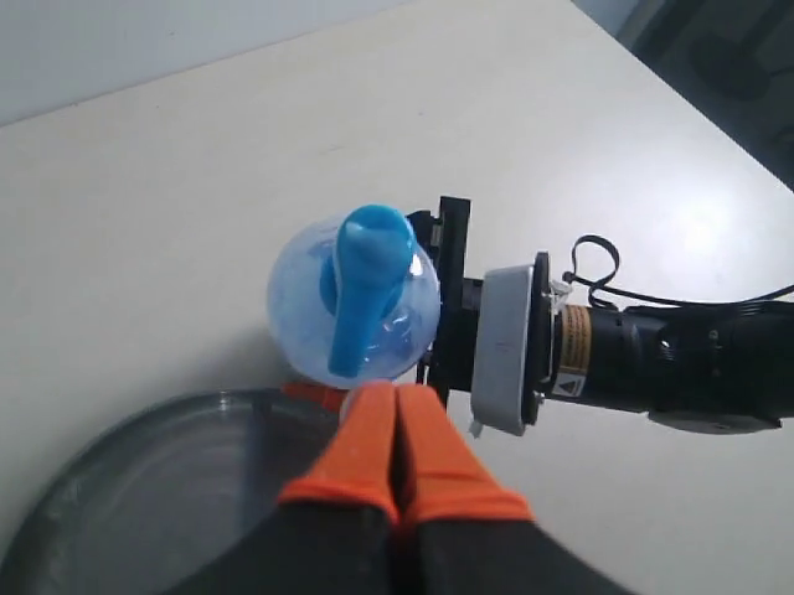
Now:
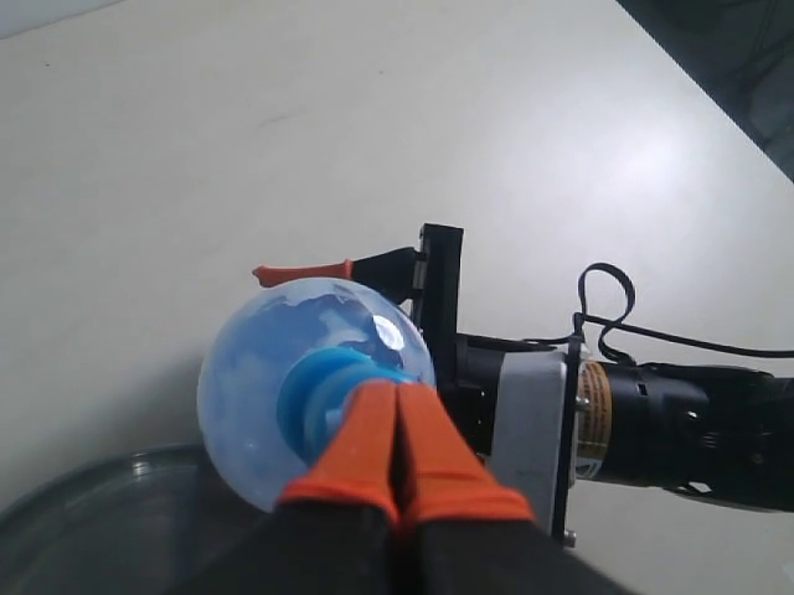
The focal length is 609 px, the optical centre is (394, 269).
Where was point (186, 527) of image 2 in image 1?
[255, 453]
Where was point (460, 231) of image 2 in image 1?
[468, 201]
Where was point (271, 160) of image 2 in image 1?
[329, 179]
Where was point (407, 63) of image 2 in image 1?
[445, 105]
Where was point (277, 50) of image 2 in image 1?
[336, 96]
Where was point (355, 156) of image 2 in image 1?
[399, 177]
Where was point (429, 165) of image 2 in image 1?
[463, 184]
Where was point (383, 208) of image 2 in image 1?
hidden
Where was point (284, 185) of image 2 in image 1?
[340, 197]
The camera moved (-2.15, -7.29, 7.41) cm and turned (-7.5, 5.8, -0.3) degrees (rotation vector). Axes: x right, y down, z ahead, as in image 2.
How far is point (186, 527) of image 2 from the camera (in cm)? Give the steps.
Match in image 1: (255, 453)
Lens distortion: small
Without the rotation = (255, 453) rotated by (7.5, -5.8, 0.3) degrees = (193, 372)
Parallax in y = 372 - 527 = -155 px
Pixels from centre = 372 - 269 = 103 px
Depth = (focal length * move down - pixels from centre * move ahead) / parallax = (609 * (-7.29) - 103 * 7.41) / (-155) = (-4439.61 - 763.23) / (-155) = -5202.84 / (-155) = 33.6 cm
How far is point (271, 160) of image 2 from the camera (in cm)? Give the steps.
Match in image 1: (329, 179)
Lens distortion: small
Without the rotation = (329, 179) rotated by (7.5, -5.8, 0.3) degrees = (264, 93)
Parallax in y = 93 - 160 = -67 px
Pixels from centre = 93 - 269 = -176 px
Depth = (focal length * move down - pixels from centre * move ahead) / parallax = (609 * (-7.29) - (-176) * 7.41) / (-67) = (-4439.61 - (-1304.16)) / (-67) = -3135.45 / (-67) = 46.8 cm
